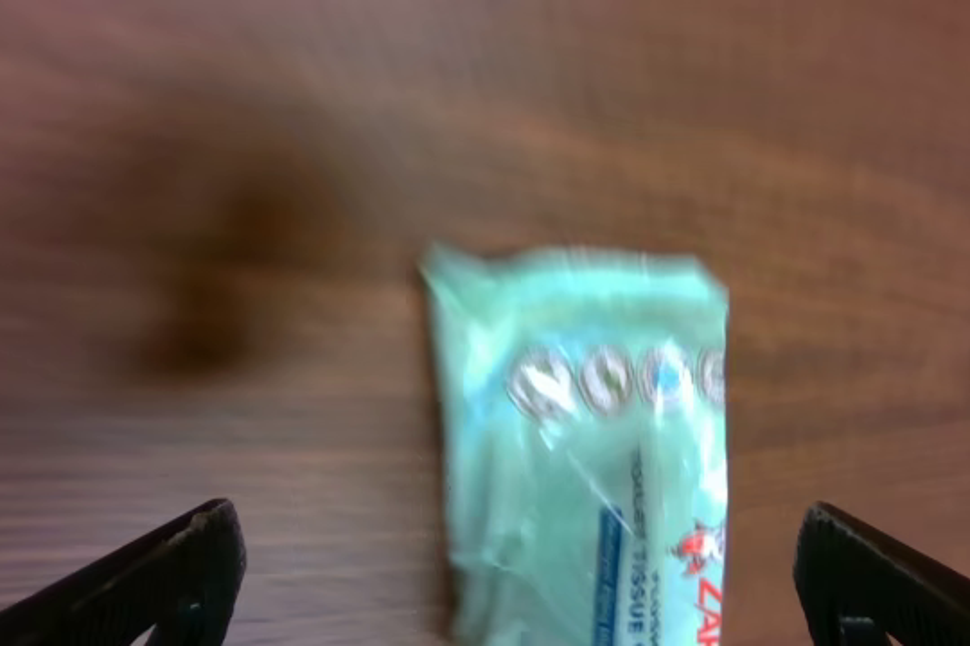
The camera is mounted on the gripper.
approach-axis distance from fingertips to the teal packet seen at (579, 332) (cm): 6
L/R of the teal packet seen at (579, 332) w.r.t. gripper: right
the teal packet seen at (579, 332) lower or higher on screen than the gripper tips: higher
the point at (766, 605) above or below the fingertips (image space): below
